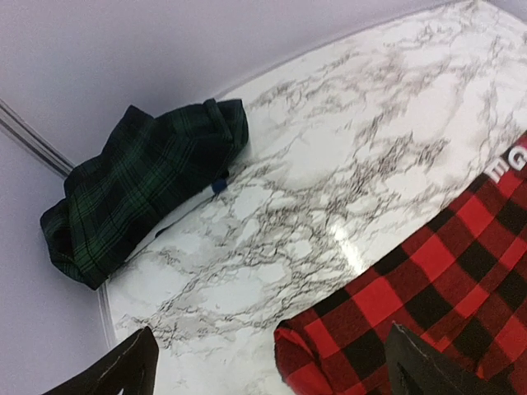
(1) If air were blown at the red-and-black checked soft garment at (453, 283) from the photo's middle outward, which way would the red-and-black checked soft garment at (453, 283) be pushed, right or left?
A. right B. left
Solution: A.
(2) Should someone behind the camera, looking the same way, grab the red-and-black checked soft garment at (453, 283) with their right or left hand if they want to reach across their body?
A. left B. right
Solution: A.
